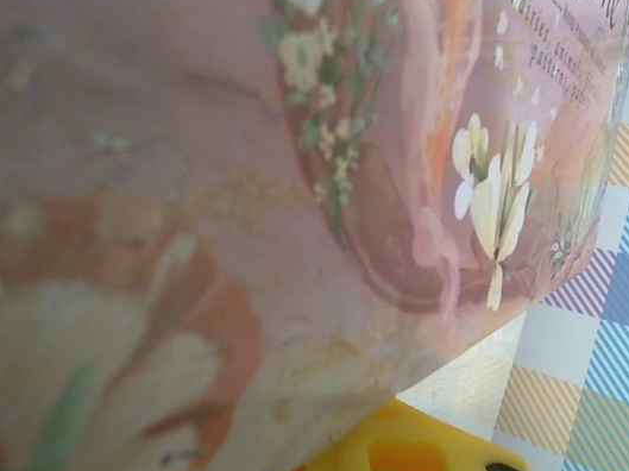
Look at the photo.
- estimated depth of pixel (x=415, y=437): 70 millimetres
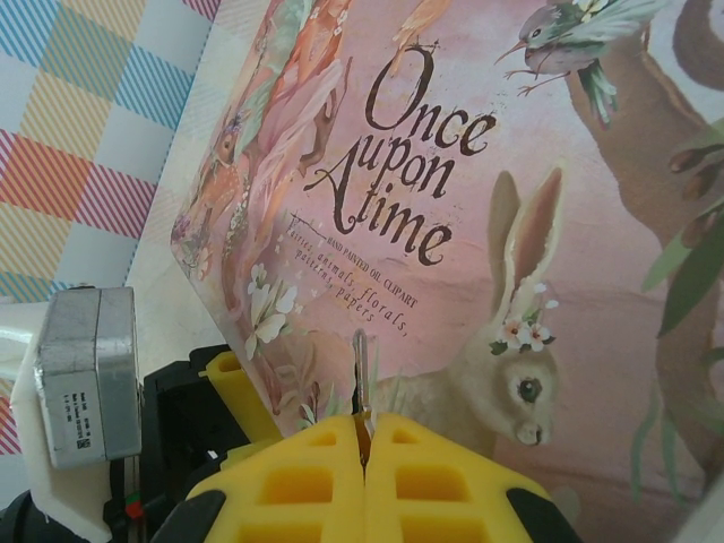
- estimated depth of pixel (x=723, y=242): 65 millimetres
